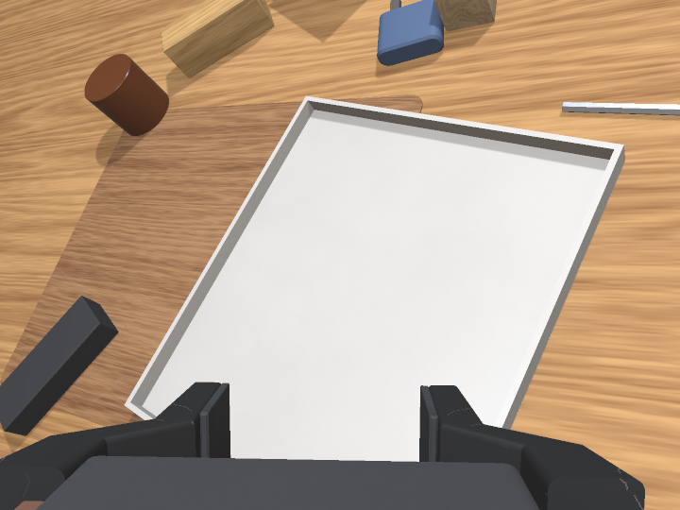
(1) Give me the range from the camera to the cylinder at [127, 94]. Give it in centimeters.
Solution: About 43.0 cm.
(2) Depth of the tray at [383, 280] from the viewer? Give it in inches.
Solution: About 11.9 in.
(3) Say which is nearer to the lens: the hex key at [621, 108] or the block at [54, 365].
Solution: The hex key.
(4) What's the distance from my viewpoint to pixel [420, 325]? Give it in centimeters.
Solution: About 28.2 cm.
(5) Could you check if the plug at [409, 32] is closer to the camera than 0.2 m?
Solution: No.
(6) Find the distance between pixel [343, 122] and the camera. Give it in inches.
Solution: About 14.4 in.
